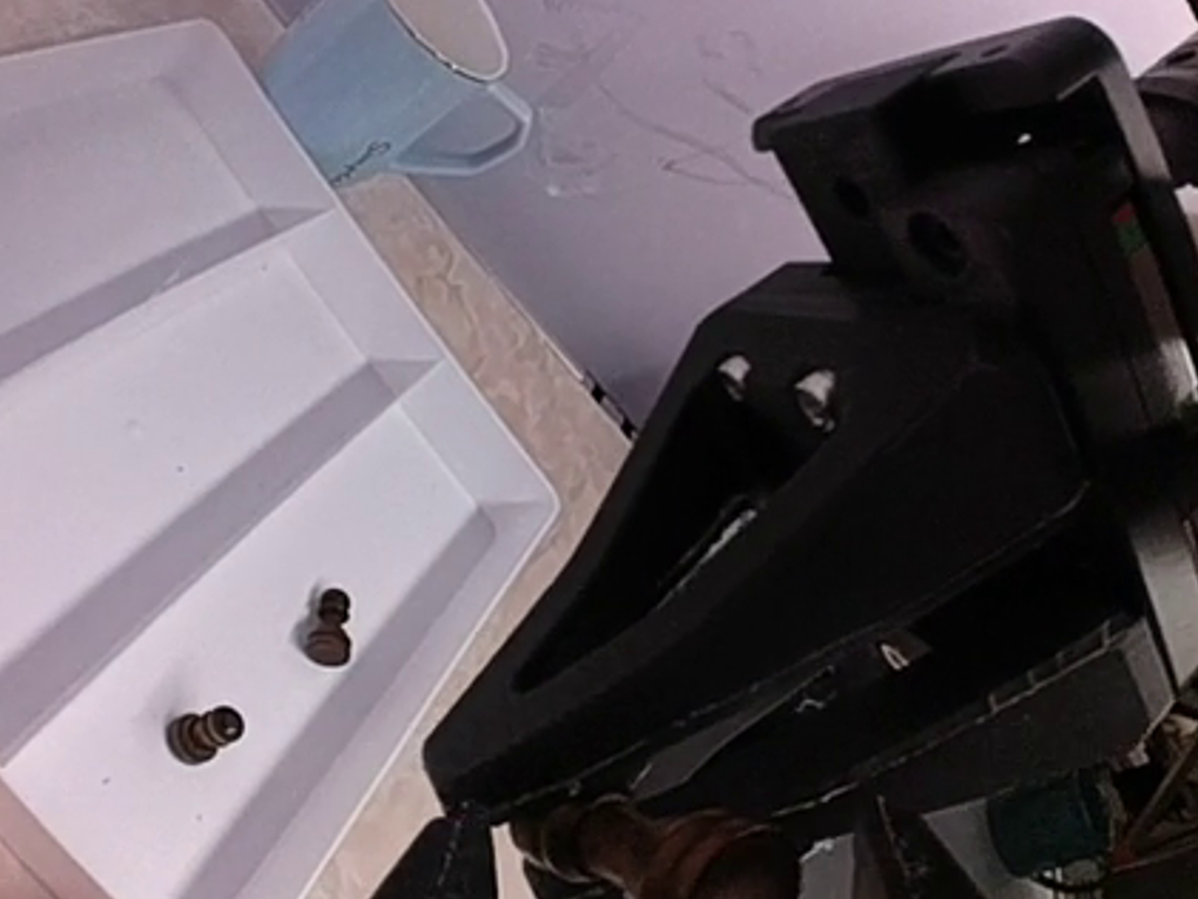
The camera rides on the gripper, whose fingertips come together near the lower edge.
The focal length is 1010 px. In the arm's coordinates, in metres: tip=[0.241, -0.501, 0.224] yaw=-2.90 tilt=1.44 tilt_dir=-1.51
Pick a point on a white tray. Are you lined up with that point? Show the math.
White tray: at (98, 394)
Going straight down, the gripper lands at: (673, 857)
Gap right in the picture ≈ -0.043 m
Gap up in the picture ≈ 0.188 m
Picture right, in the arm's axes = (cos(yaw), sin(yaw)) = (cos(-2.90), sin(-2.90)) = (-0.971, -0.239)
Picture up, in the arm's axes = (-sin(yaw), cos(yaw)) = (0.239, -0.971)
Move = gap right · picture right + gap up · picture up = -0.043 · (-0.971, -0.239) + 0.188 · (0.239, -0.971) = (0.087, -0.172) m
Goal = tip + move = (0.241, -0.501) + (0.087, -0.172) = (0.328, -0.673) m
Distance to move = √(0.087² + (-0.172)²) = 0.193 m
Lined up (within 0.02 m)? 0.193 ≥ 0.02, so no
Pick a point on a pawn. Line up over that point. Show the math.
Pawn: at (197, 735)
Going straight down, the gripper lands at: (673, 857)
Gap right in the picture ≈ 0.028 m (measured parallel to the ground, though from here the point appears left of the landing spot)
Gap up in the picture ≈ 0.093 m
Picture right, in the arm's axes = (cos(yaw), sin(yaw)) = (cos(-2.90), sin(-2.90)) = (-0.971, -0.239)
Picture up, in the arm's axes = (-sin(yaw), cos(yaw)) = (0.239, -0.971)
Move = gap right · picture right + gap up · picture up = 0.028 · (-0.971, -0.239) + 0.093 · (0.239, -0.971) = (-0.005, -0.097) m
Goal = tip + move = (0.241, -0.501) + (-0.005, -0.097) = (0.236, -0.598) m
Distance to move = √((-0.005)² + (-0.097)²) = 0.097 m
Already lined up (within 0.02 m)? 0.097 ≥ 0.02, so no
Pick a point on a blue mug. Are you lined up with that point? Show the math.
Blue mug: at (402, 44)
Going straight down, the gripper lands at: (673, 857)
Gap right in the picture ≈ -0.034 m
Gap up in the picture ≈ 0.327 m
Picture right, in the arm's axes = (cos(yaw), sin(yaw)) = (cos(-2.90), sin(-2.90)) = (-0.971, -0.239)
Picture up, in the arm's axes = (-sin(yaw), cos(yaw)) = (0.239, -0.971)
Move = gap right · picture right + gap up · picture up = -0.034 · (-0.971, -0.239) + 0.327 · (0.239, -0.971) = (0.111, -0.309) m
Goal = tip + move = (0.241, -0.501) + (0.111, -0.309) = (0.352, -0.810) m
Distance to move = √(0.111² + (-0.309)²) = 0.328 m
Lined up (within 0.02 m)? 0.328 ≥ 0.02, so no
